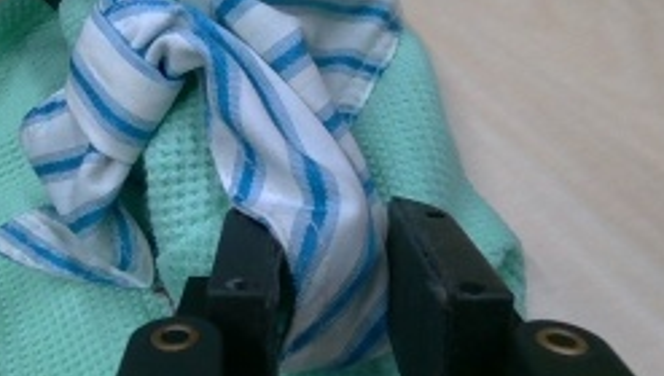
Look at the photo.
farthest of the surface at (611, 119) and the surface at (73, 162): The surface at (611, 119)
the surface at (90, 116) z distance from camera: 93 mm
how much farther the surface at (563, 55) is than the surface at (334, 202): 78 mm
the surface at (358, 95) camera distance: 129 mm
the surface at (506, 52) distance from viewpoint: 167 mm
